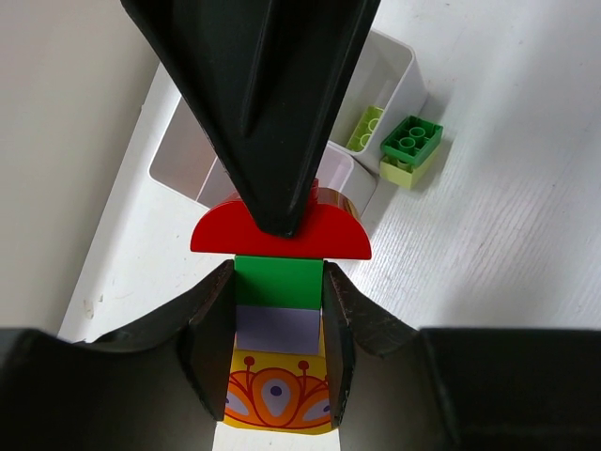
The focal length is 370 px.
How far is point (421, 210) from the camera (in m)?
0.34
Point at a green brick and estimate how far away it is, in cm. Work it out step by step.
Pixel: (268, 281)
Edge pixels: (276, 306), (279, 257)
Size in the image = sqrt((279 - 276)^2 + (306 - 257)^2) = 49 px
Physical size: about 1.9 cm
Depth = focal length * physical size / size in the image = 370 * 1.9 / 49 = 14.3 cm
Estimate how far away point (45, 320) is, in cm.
58.3
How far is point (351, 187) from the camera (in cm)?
31.4
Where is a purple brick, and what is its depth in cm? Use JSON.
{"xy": [269, 329], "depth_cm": 13.7}
